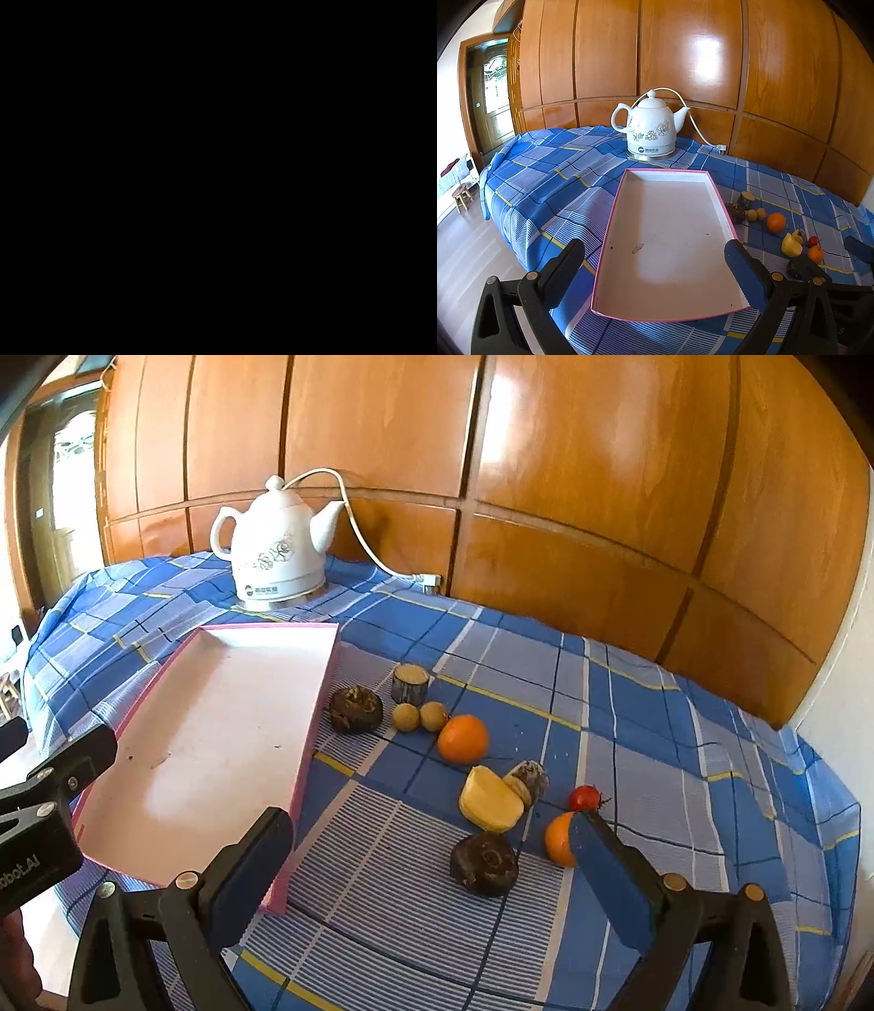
So is the white electric kettle located at (651, 129) further from the camera than 0.2 meters, would you say? Yes
Which is closer to the camera if you compare the point at (592, 302) and the pink-rimmed white tray located at (721, 207)? The point at (592, 302)
From this vantage point, how far off is the orange located at (775, 221) in m? ~0.250 meters
What's the depth to the point at (684, 49) in m? ~0.410 meters
